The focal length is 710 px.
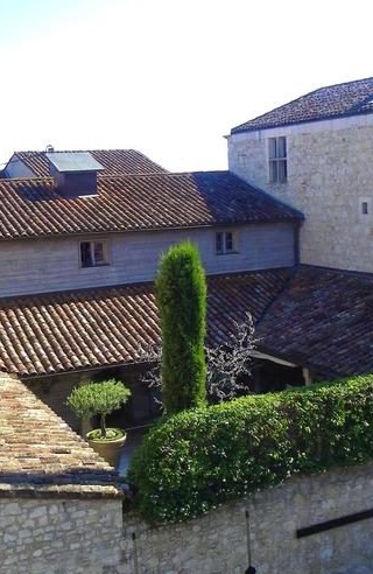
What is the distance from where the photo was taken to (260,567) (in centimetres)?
1156

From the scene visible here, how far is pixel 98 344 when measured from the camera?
1780 cm

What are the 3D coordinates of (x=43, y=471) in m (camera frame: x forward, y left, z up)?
(9.98, 2.03, -2.62)

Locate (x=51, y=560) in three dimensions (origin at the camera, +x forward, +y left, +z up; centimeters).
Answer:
(969, 186, -378)

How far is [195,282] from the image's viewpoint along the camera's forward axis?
42.9 ft

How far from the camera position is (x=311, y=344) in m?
18.3

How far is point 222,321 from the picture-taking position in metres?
20.0

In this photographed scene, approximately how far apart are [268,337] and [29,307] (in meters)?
6.58

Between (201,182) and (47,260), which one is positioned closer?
(47,260)

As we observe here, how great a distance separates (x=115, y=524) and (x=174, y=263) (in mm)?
4846

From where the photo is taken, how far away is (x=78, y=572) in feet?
32.6

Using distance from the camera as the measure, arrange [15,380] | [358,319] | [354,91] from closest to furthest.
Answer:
[15,380] < [358,319] < [354,91]

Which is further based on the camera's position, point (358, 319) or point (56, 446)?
point (358, 319)

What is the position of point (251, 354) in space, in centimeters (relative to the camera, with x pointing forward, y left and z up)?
(1963, -178, -185)

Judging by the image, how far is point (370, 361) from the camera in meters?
16.6

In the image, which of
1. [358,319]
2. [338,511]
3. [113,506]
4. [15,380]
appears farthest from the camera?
[358,319]

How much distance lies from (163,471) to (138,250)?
1193cm

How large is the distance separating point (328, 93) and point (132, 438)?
14.4 metres

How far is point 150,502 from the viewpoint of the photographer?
1018cm

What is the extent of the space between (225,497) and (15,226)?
11.4m

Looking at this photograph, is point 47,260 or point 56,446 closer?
point 56,446

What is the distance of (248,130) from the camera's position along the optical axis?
2587 cm

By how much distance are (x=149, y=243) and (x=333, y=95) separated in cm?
884
